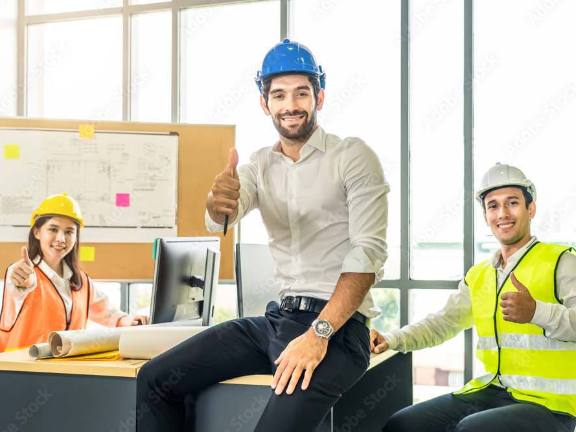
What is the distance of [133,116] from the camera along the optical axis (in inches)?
160

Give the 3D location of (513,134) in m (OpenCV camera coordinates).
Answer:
(1.52, -0.55, 3.47)

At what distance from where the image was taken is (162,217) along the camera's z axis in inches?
144

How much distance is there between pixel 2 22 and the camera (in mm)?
4049

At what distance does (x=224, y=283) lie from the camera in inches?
147

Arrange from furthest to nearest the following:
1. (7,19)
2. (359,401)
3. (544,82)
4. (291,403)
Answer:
(7,19) → (544,82) → (359,401) → (291,403)

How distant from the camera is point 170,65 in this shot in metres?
4.04

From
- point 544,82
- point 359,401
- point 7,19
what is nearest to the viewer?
point 359,401

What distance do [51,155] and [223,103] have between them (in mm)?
1311

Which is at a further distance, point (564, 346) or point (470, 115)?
point (470, 115)

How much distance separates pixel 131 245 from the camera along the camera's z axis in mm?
3653

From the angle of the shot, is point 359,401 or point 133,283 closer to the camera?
point 359,401

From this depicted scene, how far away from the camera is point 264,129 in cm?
392

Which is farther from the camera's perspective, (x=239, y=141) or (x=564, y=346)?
(x=239, y=141)

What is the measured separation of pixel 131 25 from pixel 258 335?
132 inches

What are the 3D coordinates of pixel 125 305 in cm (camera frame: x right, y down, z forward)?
(-125, 69, 393)

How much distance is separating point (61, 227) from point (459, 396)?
219 centimetres

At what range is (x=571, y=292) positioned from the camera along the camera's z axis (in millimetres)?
2087

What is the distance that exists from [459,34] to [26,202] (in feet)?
10.7

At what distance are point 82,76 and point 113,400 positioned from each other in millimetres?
3280

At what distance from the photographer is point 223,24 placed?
4.03 meters

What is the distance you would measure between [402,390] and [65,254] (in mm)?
1908

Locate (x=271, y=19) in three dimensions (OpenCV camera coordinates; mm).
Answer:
(-130, -1505, 3927)
